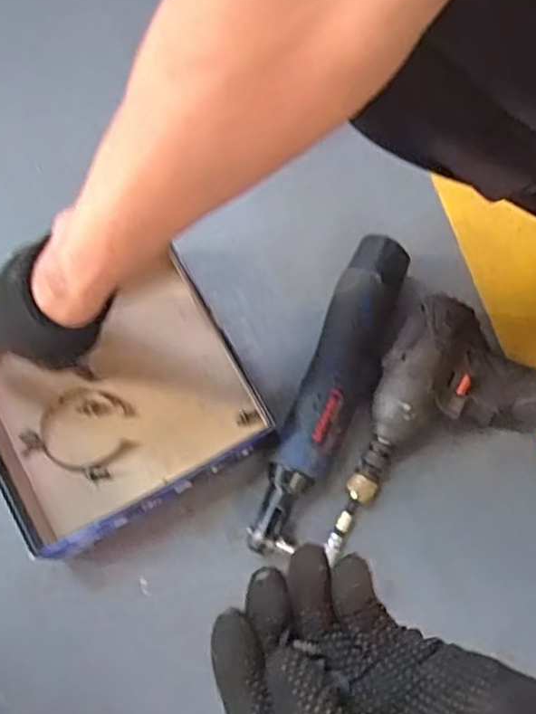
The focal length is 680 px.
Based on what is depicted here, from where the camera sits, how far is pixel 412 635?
28.1cm

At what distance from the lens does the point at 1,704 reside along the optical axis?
20.84 inches

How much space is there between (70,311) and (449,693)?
309mm

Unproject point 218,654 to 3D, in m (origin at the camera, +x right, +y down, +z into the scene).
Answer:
(-0.019, 0.121, 0.269)

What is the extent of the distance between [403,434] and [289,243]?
0.694ft

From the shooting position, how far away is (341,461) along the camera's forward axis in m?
0.55

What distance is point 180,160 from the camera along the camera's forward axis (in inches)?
13.41

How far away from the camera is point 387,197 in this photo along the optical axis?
62.6 centimetres

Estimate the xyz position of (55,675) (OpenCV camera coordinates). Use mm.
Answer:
(-164, 251, 532)

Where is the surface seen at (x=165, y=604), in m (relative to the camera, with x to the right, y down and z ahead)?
(-0.081, 0.201, 0.545)

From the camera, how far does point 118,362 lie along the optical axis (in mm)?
596

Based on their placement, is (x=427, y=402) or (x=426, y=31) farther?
(x=427, y=402)

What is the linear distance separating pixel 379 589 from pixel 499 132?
0.36 m

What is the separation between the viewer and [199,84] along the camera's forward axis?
309mm

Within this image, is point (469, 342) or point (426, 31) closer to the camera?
point (426, 31)

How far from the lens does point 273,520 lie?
519mm

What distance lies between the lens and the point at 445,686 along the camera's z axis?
249mm

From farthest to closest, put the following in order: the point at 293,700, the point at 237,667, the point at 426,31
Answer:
the point at 426,31
the point at 237,667
the point at 293,700

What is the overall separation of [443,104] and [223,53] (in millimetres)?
104

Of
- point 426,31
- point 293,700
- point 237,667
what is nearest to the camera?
point 293,700

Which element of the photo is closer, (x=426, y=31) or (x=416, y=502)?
(x=426, y=31)

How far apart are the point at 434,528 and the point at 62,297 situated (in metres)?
0.34

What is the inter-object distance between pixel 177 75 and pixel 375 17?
9.0cm
